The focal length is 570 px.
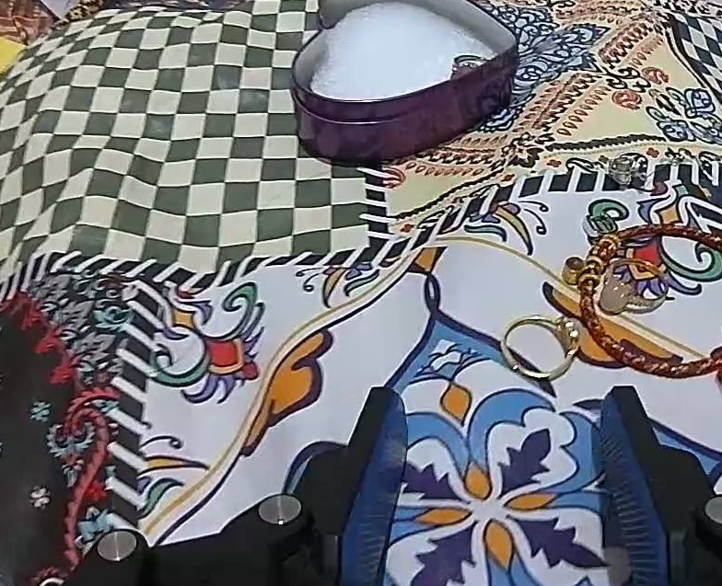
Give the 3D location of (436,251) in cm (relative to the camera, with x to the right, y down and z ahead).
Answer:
(2.4, -1.3, 17.7)

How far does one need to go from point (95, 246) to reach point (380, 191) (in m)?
0.113

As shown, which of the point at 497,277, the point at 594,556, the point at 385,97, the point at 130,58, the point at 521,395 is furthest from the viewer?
the point at 130,58

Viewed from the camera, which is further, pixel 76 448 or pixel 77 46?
pixel 77 46

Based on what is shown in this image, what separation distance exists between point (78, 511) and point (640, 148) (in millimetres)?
221

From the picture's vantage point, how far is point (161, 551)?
0.258 ft

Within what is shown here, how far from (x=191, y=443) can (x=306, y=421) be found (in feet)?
0.127

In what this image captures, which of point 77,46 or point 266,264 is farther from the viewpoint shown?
point 77,46

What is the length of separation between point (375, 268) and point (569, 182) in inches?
2.80

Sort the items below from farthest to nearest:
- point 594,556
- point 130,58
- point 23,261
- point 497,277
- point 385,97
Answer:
point 130,58, point 385,97, point 23,261, point 497,277, point 594,556

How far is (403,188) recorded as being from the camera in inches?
8.68

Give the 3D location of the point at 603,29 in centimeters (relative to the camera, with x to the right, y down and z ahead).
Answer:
(12.3, -14.2, 25.8)

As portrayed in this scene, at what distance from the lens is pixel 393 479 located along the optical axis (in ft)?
0.358

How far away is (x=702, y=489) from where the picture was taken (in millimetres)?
74

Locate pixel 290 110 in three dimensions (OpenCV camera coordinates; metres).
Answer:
(-0.035, -0.082, 0.252)

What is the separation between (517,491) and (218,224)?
0.501 ft

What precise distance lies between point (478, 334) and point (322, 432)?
1.86 inches

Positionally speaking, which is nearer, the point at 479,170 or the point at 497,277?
the point at 497,277

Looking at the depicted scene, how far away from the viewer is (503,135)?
21.9 centimetres

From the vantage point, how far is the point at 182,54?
10.10 inches

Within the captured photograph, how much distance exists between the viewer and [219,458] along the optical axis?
0.148 meters

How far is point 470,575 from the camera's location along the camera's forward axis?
3.79 inches

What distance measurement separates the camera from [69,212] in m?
0.201
